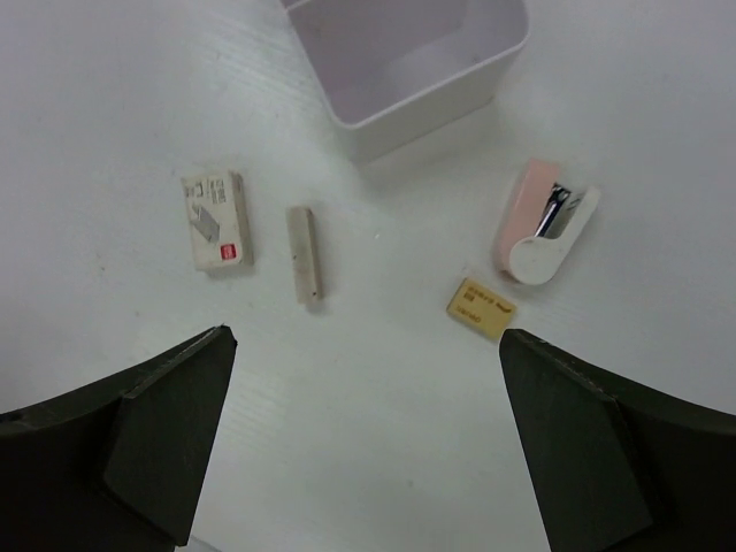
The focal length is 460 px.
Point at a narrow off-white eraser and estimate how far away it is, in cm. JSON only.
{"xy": [300, 219], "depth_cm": 24.8}
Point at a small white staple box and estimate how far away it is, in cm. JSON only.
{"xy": [215, 196], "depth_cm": 25.5}
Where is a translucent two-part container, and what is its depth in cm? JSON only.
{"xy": [403, 68], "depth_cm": 26.0}
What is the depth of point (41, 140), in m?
0.276
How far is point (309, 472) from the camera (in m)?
0.268
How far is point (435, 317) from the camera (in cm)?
26.2
